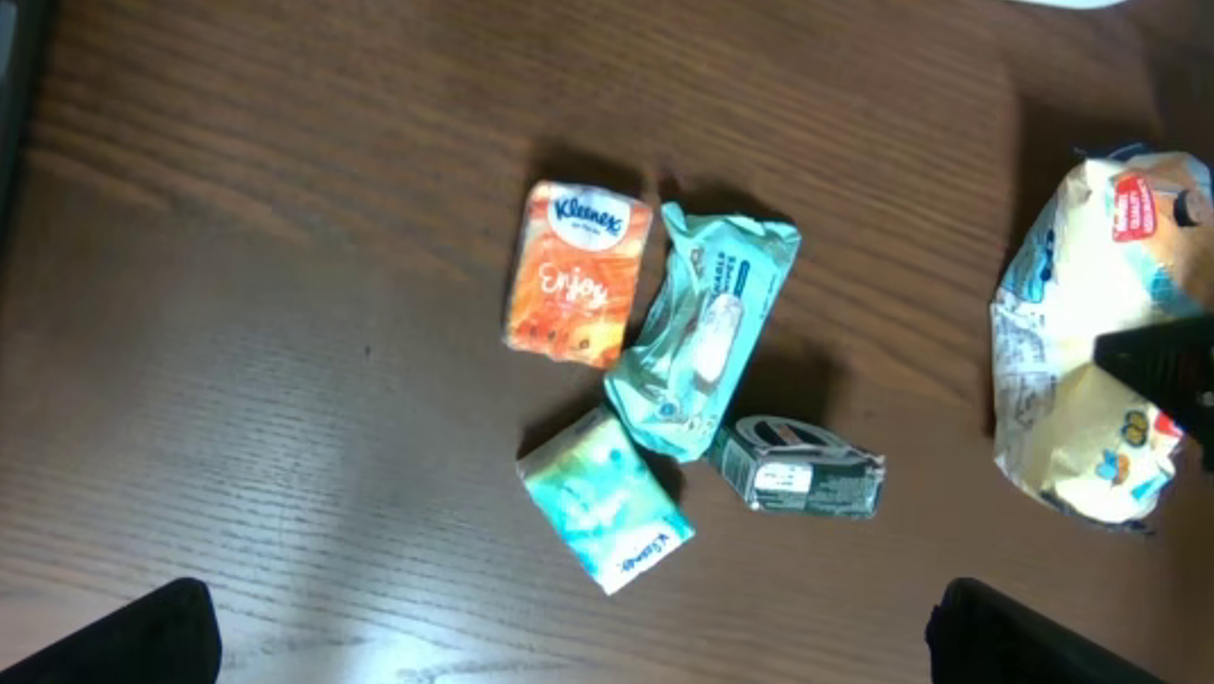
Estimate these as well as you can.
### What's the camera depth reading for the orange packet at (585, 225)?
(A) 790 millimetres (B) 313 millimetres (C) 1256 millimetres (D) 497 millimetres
B

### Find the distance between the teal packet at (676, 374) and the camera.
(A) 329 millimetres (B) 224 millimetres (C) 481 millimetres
A

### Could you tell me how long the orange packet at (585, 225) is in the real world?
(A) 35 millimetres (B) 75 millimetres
B

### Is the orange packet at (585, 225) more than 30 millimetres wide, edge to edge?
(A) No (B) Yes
B

